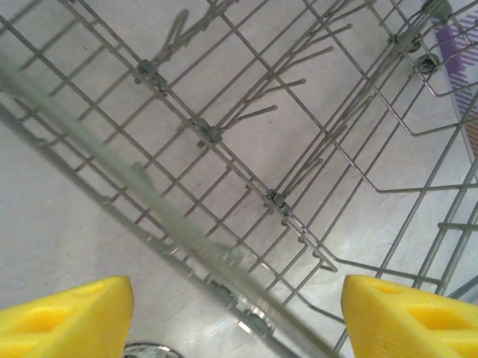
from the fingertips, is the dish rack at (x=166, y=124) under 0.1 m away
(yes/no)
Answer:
No
